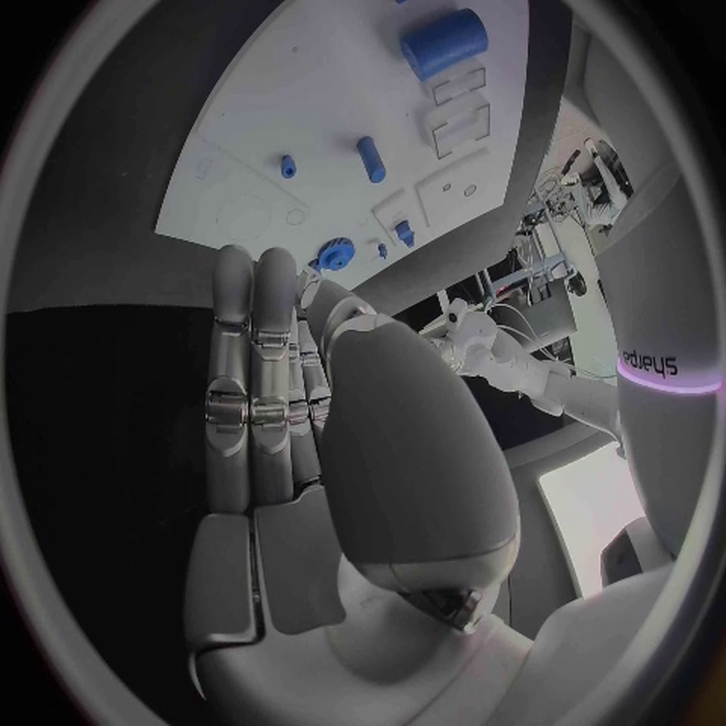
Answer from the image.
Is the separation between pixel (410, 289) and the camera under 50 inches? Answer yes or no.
yes
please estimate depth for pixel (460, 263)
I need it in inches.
20.9 inches
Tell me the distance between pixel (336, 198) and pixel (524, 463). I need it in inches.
104.5 inches
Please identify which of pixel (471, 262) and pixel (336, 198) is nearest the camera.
pixel (336, 198)
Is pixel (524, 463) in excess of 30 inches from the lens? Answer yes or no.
yes
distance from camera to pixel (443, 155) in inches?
6.5 inches
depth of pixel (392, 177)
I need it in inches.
8.2 inches
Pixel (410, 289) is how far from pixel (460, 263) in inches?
6.5 inches
